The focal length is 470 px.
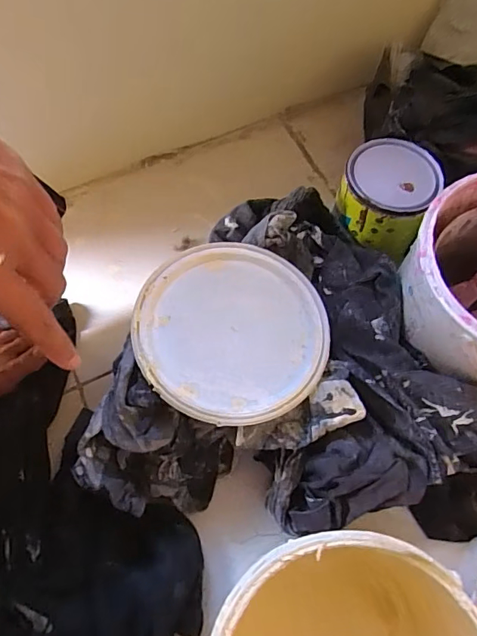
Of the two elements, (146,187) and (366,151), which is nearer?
(366,151)

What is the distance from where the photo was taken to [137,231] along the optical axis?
2.049ft

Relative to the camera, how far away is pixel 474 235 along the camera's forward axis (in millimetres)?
485

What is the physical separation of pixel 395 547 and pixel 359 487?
0.101 meters

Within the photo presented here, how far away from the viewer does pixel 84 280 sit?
1.940 ft

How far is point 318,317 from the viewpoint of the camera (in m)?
0.443

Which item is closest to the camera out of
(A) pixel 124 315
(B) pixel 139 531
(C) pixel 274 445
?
(C) pixel 274 445

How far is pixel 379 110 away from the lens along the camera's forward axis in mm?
588

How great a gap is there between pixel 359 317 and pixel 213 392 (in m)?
0.158

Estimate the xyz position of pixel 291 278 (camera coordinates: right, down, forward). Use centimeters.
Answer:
(5.2, -3.8, 45.6)

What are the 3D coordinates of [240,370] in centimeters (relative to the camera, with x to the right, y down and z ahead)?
(0.2, 4.7, 41.8)

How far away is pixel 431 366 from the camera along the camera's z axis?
433mm

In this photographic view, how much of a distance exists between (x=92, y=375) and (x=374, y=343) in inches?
12.55

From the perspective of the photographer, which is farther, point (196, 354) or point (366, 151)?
point (366, 151)

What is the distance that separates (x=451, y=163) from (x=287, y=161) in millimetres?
231

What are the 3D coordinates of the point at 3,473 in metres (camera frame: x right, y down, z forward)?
(-0.248, 0.164, 0.494)

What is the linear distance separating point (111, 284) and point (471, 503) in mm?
472

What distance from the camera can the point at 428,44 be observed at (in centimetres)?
64.7

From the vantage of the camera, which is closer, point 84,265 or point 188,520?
point 188,520

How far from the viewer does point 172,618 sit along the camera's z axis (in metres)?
0.411

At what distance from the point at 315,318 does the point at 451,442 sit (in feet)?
0.516

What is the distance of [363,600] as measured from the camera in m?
0.416

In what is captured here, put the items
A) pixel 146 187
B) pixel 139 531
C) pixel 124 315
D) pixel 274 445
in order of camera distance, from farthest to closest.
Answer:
pixel 146 187 > pixel 124 315 > pixel 139 531 > pixel 274 445
